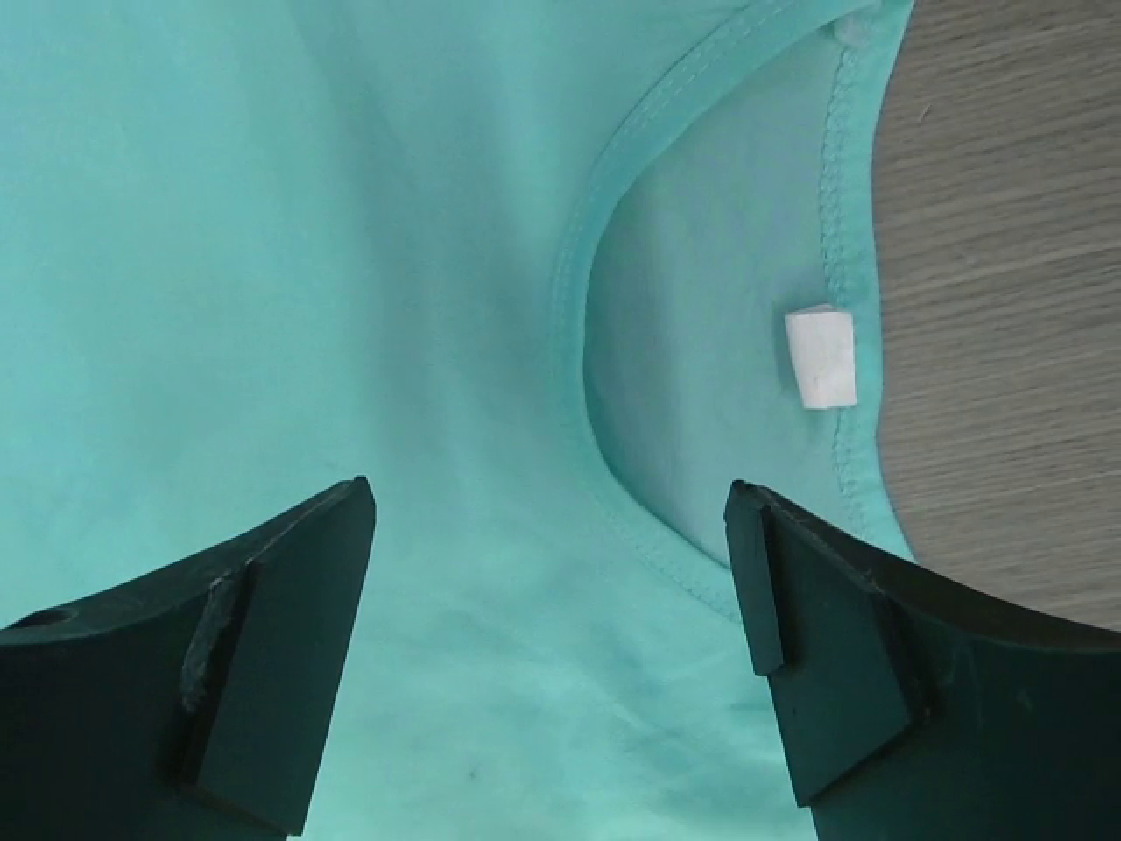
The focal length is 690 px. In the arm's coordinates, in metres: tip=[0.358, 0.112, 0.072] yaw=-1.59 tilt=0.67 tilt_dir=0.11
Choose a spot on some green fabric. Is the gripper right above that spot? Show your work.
Green fabric: at (302, 226)
Spot straight below the gripper: (572, 441)
Offset right in the image: about -0.077 m
Offset up in the image: about 0.061 m
Image right, in the arm's axes = (cos(yaw), sin(yaw)) = (cos(-1.59), sin(-1.59)) = (-0.019, -1.000)
Image up, in the arm's axes = (-sin(yaw), cos(yaw)) = (1.000, -0.019)
Move = offset right * image right + offset up * image up = -0.077 * (-0.019, -1.000) + 0.061 * (1.000, -0.019) = (0.062, 0.076) m
Target = tip + move = (0.358, 0.112) + (0.062, 0.076) = (0.420, 0.188) m
Distance to move = sqrt(0.062^2 + 0.076^2) = 0.098 m
Lined up (within 0.02 m)? 0.098 >= 0.02, so no
